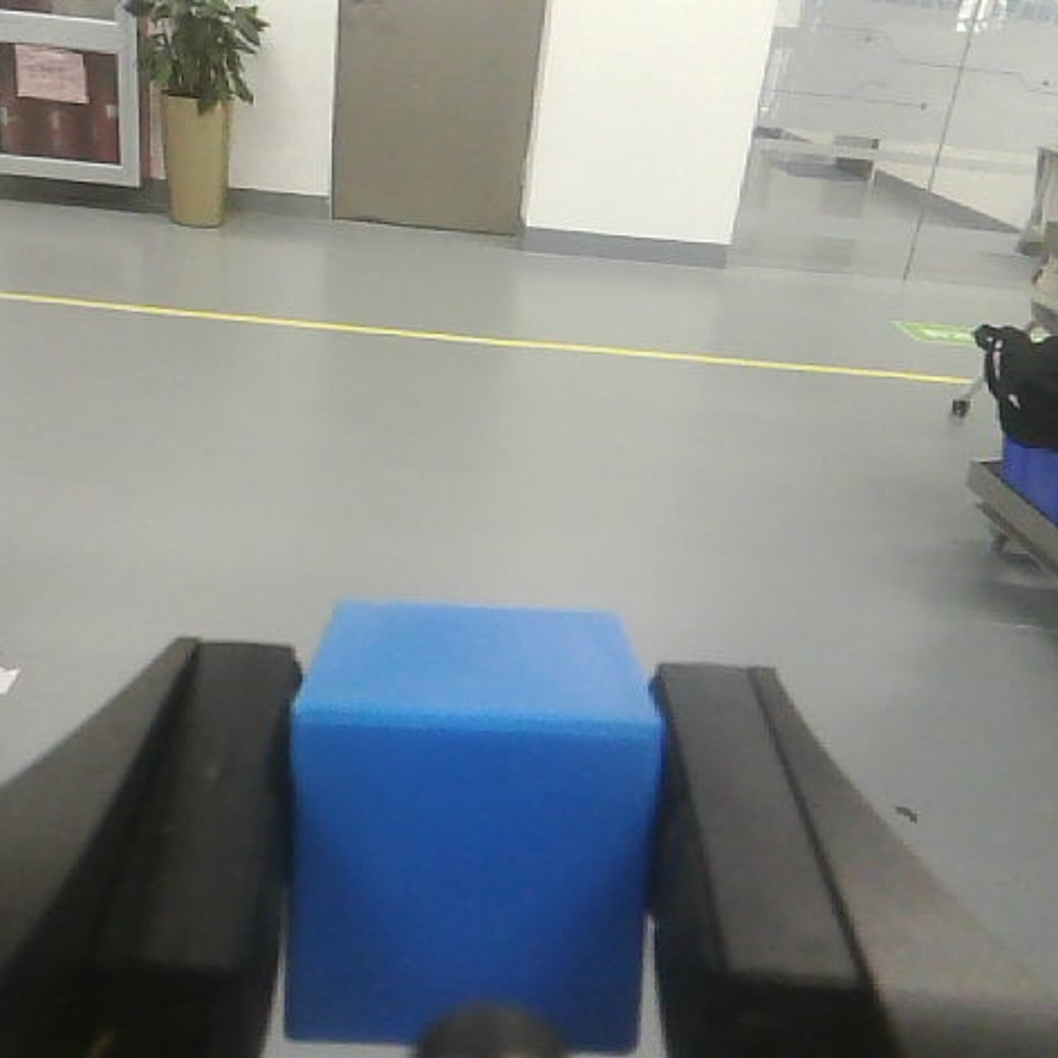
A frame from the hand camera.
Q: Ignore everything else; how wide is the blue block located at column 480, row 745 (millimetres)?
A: Close to 32 mm.
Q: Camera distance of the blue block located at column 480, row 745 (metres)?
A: 0.10 m.
